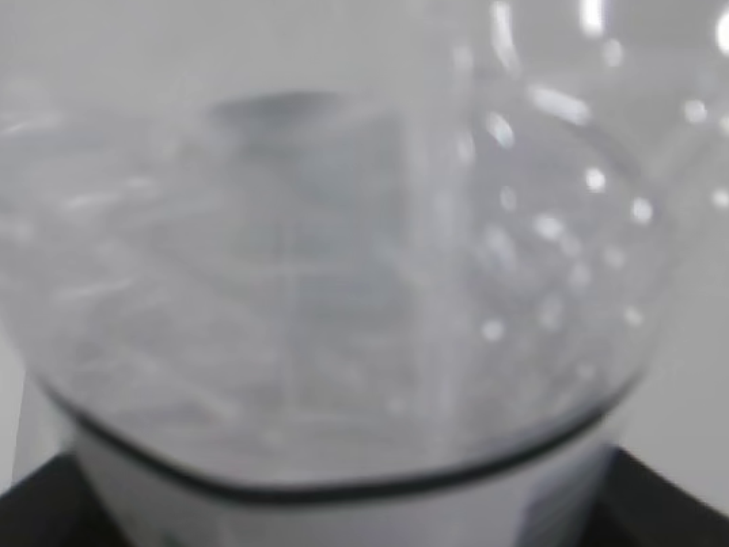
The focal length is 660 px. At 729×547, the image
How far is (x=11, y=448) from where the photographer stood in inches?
15.61

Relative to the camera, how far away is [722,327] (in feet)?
1.107

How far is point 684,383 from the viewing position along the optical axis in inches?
12.96

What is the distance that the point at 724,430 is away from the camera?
1.068 feet

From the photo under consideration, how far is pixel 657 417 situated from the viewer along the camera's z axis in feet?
1.066
